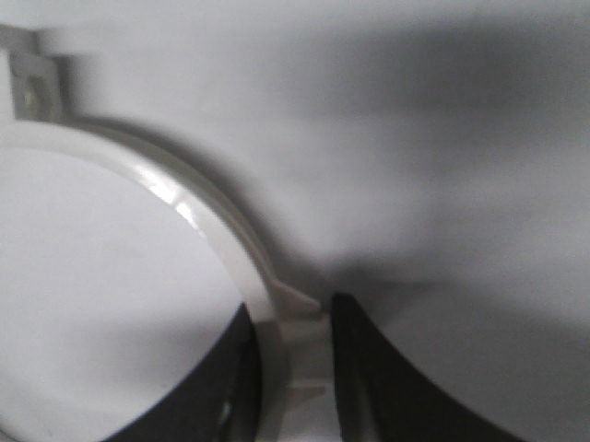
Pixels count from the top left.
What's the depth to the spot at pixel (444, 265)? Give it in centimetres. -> 12.0 centimetres.
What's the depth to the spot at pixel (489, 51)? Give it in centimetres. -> 10.9 centimetres.
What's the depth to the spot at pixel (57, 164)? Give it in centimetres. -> 12.3 centimetres.
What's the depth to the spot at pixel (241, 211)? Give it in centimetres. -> 12.2 centimetres.
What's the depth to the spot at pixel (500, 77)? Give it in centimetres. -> 11.0 centimetres.
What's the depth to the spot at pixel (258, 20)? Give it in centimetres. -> 11.2 centimetres.
